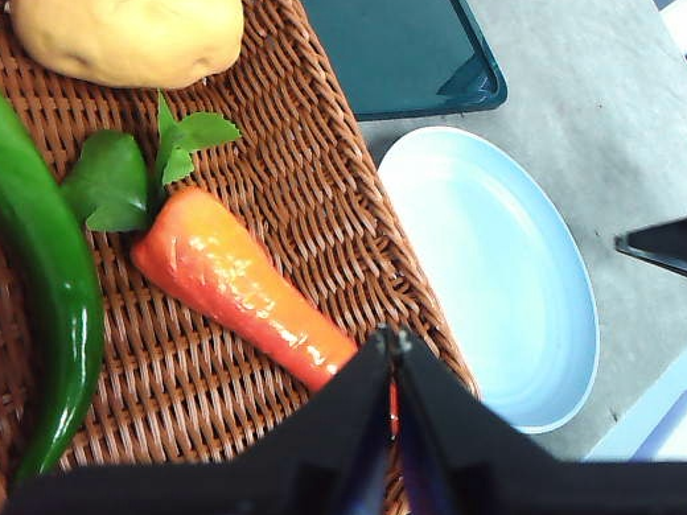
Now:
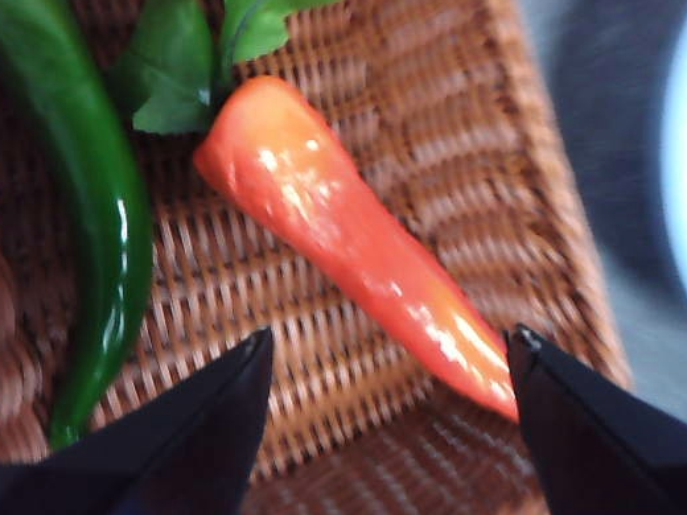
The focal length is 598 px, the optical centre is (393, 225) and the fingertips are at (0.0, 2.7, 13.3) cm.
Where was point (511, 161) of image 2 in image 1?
[375, 243]
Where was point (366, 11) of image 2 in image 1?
[251, 149]
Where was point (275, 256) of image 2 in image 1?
[196, 336]
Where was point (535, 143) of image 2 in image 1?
[392, 227]
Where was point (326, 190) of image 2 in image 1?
[247, 266]
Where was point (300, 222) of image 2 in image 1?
[228, 291]
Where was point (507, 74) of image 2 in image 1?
[365, 182]
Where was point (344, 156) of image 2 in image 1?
[256, 242]
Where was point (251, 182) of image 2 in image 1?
[189, 261]
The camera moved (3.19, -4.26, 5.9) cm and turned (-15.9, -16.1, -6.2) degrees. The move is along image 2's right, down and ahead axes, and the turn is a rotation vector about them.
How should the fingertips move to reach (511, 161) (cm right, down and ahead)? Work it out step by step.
Match in image 1: (375, 243)
Lens distortion: small
Corrected for the turn = (375, 243) rotated by (15.9, 16.1, 6.2) degrees = (557, 78)
Parallax in y = 78 − 161 = -83 px
Pixels from centre = 78 − 225 = -147 px
Depth = (focal length × move down − pixels from centre × move ahead) / parallax = (598 × (-4.26) − (-147) × 5.9) / (-83) = (-2547.48 − (-867.3)) / (-83) = -1680.18 / (-83) = 20.2 cm
Right of the camera = (x − centre x) × depth / focal length = (511 − 393) × 20.2 / 598 = 4.0 cm
Down from the camera = (y − centre y) × depth / focal length = (161 − 225) × 20.2 / 598 = -2.2 cm
From the fingertips = (right, down, depth) − fingertips = (4.0, -2.2, 20.2) − (0.0, 2.7, 13.3) = (4.0, -4.9, 6.9) cm
Would the fingertips close on that exact spot? no
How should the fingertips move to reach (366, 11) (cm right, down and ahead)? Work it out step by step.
Match in image 1: (251, 149)
Lens distortion: small
Corrected for the turn = (251, 149) rotated by (15.9, 16.1, 6.2) degrees = (437, -34)
Parallax in x = 437 − 366 = 71 px
Pixels from centre = 437 − 393 = 44 px
Depth = (focal length × move right − pixels from centre × move ahead) / parallax = (598 × 3.19 − 44 × 5.9) / 71 = (1907.62 − 259.6) / 71 = 1648.02 / 71 = 23.2 cm
Right of the camera = (x − centre x) × depth / focal length = (366 − 393) × 23.2 / 598 = -1.0 cm
Down from the camera = (y − centre y) × depth / focal length = (11 − 225) × 23.2 / 598 = -8.3 cm
From the fingertips = (right, down, depth) − fingertips = (-1.0, -8.3, 23.2) − (0.0, 2.7, 13.3) = (-1.0, -11.0, 9.9) cm
Would the fingertips close on that exact spot? no
